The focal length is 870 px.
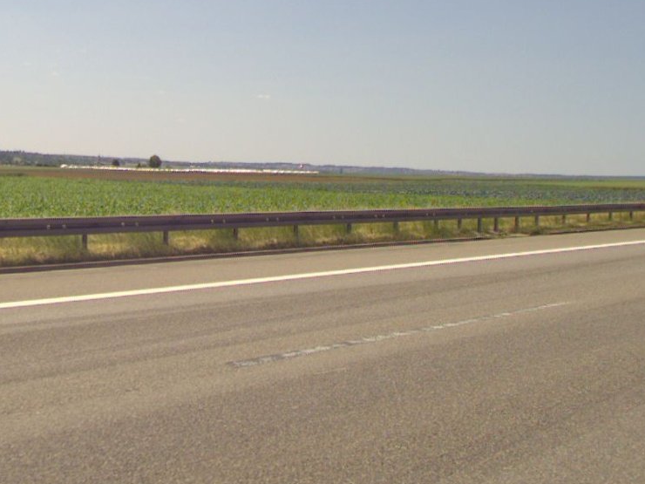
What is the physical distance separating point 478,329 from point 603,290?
4428 mm

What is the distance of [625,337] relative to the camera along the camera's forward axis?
9320 millimetres

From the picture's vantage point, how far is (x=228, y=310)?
9.97 metres

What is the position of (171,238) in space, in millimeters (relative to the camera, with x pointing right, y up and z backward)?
(-3286, 57, -18727)

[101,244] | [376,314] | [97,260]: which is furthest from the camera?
[101,244]

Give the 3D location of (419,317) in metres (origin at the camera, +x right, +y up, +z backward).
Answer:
(1.01, -0.79, -10.04)

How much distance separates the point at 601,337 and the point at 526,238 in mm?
15746

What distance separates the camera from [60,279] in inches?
486

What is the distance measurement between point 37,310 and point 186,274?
4.40 m

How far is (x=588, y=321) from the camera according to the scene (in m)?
10.3

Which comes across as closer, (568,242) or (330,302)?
(330,302)

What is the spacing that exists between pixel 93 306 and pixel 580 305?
19.5 feet

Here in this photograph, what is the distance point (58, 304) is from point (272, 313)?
2.50 meters

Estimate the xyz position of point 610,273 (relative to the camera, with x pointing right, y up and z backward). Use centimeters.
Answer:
(463, -46, -1592)

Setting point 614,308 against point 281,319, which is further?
point 614,308

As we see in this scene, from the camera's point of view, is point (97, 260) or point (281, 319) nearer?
point (281, 319)

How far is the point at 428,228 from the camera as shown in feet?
78.2

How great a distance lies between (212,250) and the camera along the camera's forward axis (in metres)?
16.8

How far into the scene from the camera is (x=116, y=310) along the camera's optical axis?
31.8 ft

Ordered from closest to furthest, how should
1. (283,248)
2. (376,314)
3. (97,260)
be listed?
(376,314) → (97,260) → (283,248)

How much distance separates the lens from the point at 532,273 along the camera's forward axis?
50.6ft

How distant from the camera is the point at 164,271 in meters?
13.9

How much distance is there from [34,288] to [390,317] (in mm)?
4776
